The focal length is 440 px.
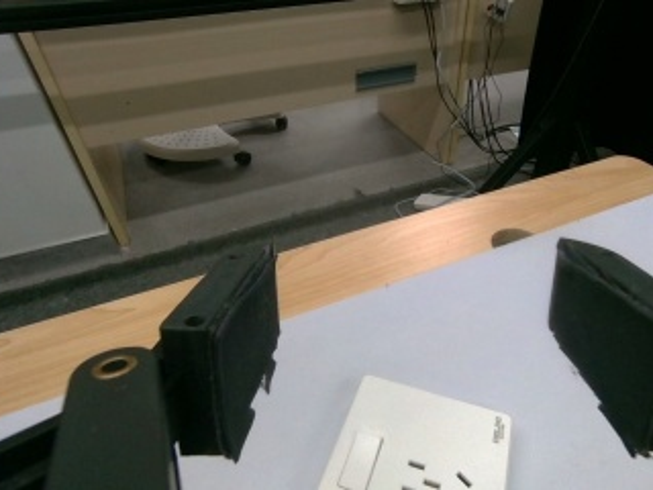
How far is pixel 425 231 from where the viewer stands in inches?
16.75

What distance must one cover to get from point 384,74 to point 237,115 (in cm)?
47.2

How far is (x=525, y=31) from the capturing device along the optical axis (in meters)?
1.413

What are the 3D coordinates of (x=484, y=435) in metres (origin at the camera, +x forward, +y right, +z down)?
(0.221, 0.082, 0.099)

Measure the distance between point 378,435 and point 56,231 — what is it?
1368 mm

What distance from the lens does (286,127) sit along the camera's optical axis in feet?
6.676

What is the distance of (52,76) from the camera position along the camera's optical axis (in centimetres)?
111.2

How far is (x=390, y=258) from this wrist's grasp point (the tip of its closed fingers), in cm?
29.0

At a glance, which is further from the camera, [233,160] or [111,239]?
[233,160]

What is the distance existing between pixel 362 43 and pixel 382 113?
79.3 cm

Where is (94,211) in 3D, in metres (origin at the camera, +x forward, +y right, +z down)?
(1.330, -0.656, -0.096)

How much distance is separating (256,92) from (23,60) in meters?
0.535

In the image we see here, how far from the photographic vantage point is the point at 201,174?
5.769ft

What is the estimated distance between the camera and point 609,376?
77 millimetres

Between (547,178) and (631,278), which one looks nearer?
(631,278)

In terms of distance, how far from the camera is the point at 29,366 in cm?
33.7

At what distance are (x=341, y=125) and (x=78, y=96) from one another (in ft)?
3.673

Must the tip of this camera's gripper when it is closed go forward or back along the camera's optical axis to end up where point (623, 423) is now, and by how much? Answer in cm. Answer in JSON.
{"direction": "back", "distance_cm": 3.9}

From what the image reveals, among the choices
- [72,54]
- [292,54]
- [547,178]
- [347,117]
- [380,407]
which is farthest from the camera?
[347,117]

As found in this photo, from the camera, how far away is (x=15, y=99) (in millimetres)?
1102

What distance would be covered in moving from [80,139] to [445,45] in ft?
3.584

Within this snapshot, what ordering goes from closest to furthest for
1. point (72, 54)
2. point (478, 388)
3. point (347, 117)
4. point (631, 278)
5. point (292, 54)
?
point (631, 278) < point (478, 388) < point (72, 54) < point (292, 54) < point (347, 117)

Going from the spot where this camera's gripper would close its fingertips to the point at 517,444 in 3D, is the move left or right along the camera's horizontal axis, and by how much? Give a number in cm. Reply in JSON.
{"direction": "right", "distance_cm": 8.7}

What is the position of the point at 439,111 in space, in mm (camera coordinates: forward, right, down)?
(1602, 419, -494)

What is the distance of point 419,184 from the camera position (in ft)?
5.254

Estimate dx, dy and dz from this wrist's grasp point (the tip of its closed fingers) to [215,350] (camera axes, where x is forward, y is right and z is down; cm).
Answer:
(-4.3, -3.8, 0.8)
